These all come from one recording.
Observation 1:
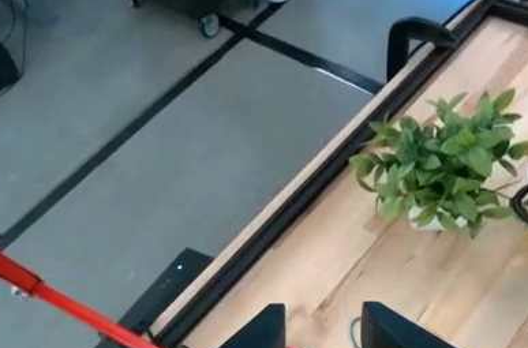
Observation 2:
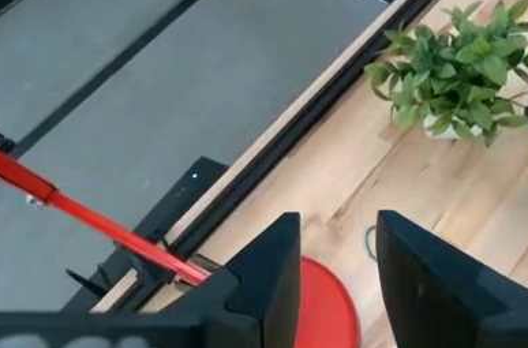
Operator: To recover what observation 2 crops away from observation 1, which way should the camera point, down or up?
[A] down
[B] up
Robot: [B]
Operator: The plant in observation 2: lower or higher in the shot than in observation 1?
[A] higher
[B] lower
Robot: [A]
